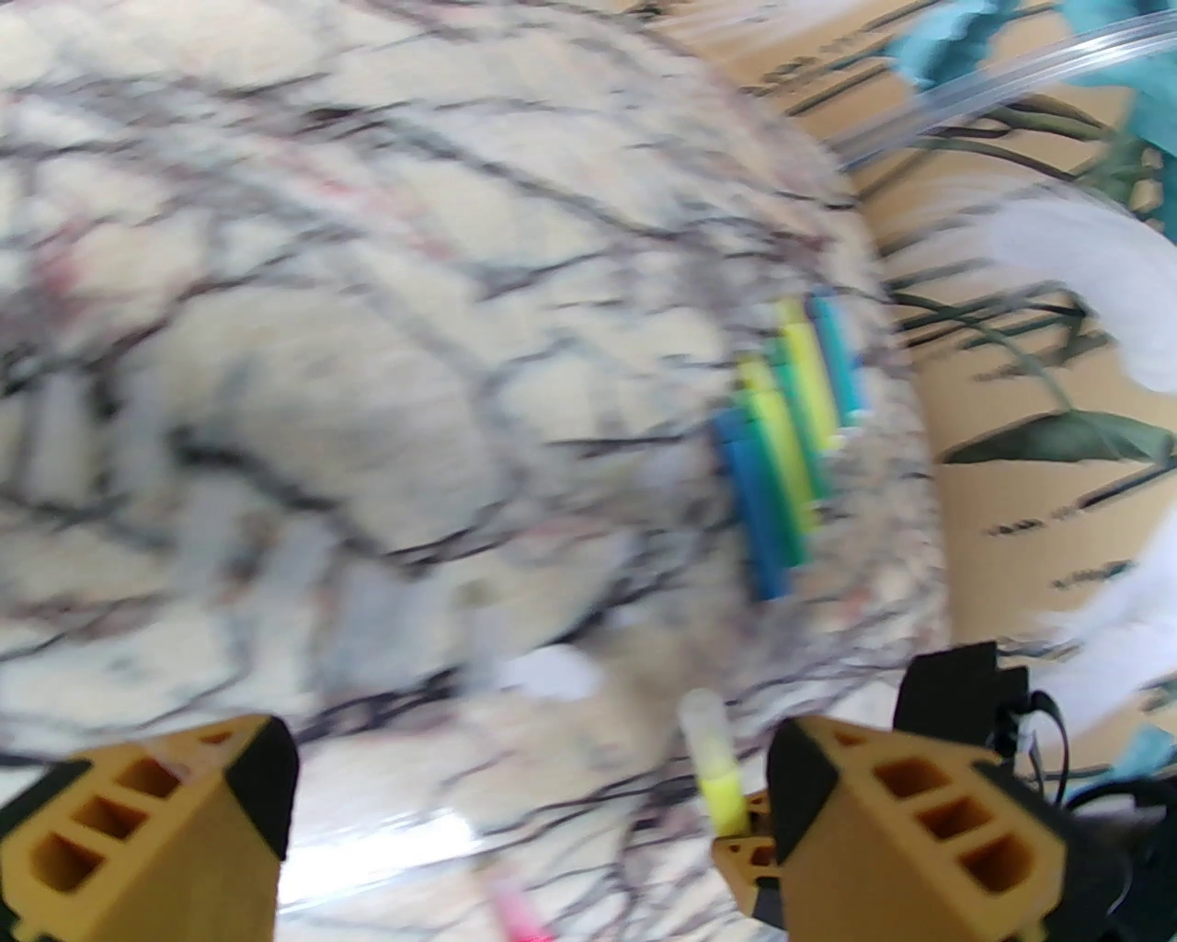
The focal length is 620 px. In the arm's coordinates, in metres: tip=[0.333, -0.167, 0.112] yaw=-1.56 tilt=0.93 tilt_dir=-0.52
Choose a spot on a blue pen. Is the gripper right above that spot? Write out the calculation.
Blue pen: at (749, 476)
Spot straight below the gripper: (311, 678)
Offset right in the picture: about 0.228 m
Offset up in the picture: about 0.097 m
Picture right, in the arm's axes = (cos(yaw), sin(yaw)) = (cos(-1.56), sin(-1.56)) = (0.011, -1.000)
Picture up, in the arm's axes = (-sin(yaw), cos(yaw)) = (1.000, 0.011)
Move = offset right * picture right + offset up * picture up = 0.228 * (0.011, -1.000) + 0.097 * (1.000, 0.011) = (0.100, -0.227) m
Goal = tip + move = (0.333, -0.167) + (0.100, -0.227) = (0.433, -0.394) m
Distance to move = sqrt(0.100^2 + (-0.227)^2) = 0.248 m
Lined up (within 0.02 m)? 0.248 >= 0.02, so no
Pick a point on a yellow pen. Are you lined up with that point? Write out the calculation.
Yellow pen: at (798, 335)
Spot straight below the gripper: (311, 678)
Offset right in the picture: about 0.316 m
Offset up in the picture: about 0.213 m
Picture right, in the arm's axes = (cos(yaw), sin(yaw)) = (cos(-1.56), sin(-1.56)) = (0.011, -1.000)
Picture up, in the arm's axes = (-sin(yaw), cos(yaw)) = (1.000, 0.011)
Move = offset right * picture right + offset up * picture up = 0.316 * (0.011, -1.000) + 0.213 * (1.000, 0.011) = (0.216, -0.314) m
Goal = tip + move = (0.333, -0.167) + (0.216, -0.314) = (0.549, -0.481) m
Distance to move = sqrt(0.216^2 + (-0.314)^2) = 0.381 m
Lined up (within 0.02 m)? 0.381 >= 0.02, so no
